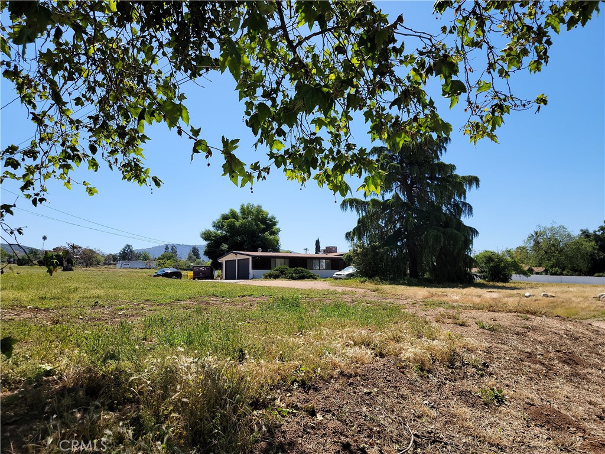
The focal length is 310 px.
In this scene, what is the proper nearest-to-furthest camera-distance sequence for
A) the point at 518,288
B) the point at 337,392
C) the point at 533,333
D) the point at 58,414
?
1. the point at 58,414
2. the point at 337,392
3. the point at 533,333
4. the point at 518,288

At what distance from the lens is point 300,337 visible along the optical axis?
4523 mm

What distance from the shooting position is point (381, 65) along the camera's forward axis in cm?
283

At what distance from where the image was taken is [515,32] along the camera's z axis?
132 inches

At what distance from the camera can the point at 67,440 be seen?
6.10 ft

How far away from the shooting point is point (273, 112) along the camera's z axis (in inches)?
129

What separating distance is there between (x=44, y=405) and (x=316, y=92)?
2967 millimetres

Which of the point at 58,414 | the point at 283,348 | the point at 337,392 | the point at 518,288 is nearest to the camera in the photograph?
the point at 58,414

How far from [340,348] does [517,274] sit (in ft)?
119

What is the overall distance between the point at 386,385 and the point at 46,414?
2899 mm

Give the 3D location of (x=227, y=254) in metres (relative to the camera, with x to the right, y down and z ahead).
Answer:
(-9.66, 3.52, 39.41)

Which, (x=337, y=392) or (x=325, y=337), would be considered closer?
(x=337, y=392)

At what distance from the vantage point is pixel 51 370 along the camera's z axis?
8.97ft

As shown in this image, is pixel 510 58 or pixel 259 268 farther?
pixel 259 268

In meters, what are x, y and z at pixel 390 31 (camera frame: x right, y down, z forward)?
(0.72, -1.61, 2.54)

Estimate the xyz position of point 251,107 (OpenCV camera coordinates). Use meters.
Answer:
(-0.51, -1.19, 3.05)

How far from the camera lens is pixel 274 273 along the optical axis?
31.4 meters

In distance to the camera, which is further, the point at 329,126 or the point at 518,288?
the point at 518,288

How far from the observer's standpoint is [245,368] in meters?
2.96

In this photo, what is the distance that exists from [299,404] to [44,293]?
10641mm

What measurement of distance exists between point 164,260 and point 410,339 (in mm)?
68030

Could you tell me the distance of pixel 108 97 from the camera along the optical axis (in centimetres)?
349

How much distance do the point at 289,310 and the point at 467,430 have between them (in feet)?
16.3
